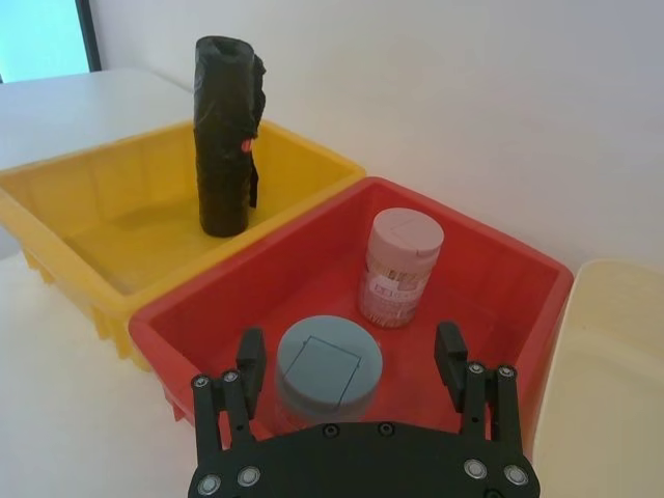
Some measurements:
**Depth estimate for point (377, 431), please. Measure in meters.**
0.111 m

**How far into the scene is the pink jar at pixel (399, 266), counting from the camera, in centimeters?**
27.3 cm

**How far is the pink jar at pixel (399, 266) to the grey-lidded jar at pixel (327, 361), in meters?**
0.107 m

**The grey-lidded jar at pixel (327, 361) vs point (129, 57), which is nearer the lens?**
the grey-lidded jar at pixel (327, 361)

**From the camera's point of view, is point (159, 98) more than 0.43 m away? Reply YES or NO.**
YES

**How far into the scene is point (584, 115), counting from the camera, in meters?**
0.304 m

